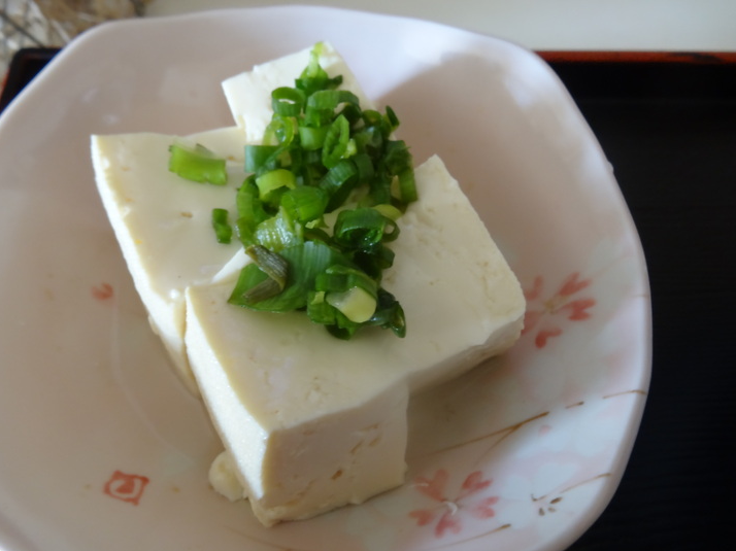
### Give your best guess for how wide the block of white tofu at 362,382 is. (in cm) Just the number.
4.3

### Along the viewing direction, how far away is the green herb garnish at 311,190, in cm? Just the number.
15.8

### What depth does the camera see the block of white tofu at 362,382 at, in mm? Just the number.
143

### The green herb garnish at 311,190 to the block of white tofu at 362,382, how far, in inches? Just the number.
1.5

